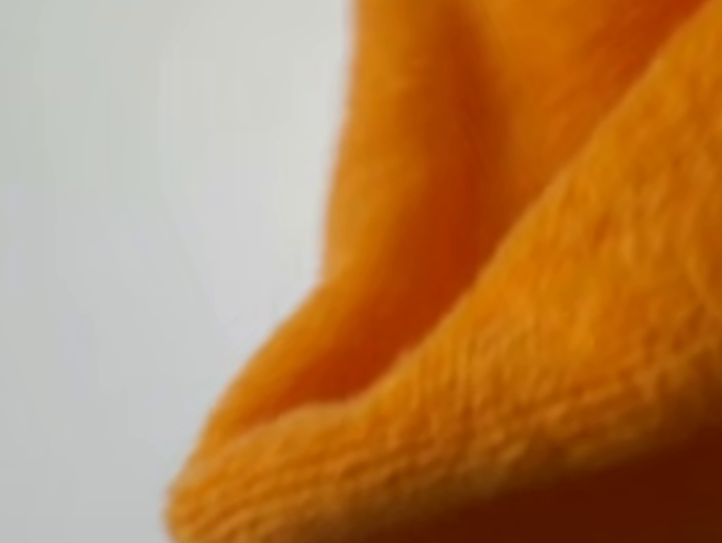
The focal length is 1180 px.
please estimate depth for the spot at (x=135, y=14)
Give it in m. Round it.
Depth: 0.37 m.
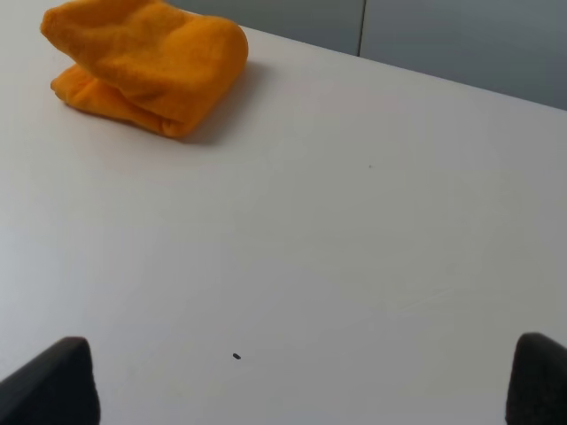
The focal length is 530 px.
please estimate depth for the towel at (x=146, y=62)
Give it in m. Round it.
Depth: 0.56 m.
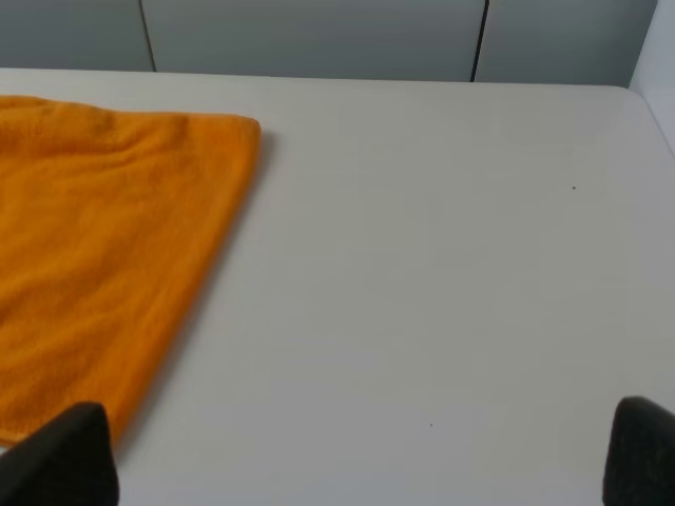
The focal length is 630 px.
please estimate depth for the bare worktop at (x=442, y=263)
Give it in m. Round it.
Depth: 0.49 m.
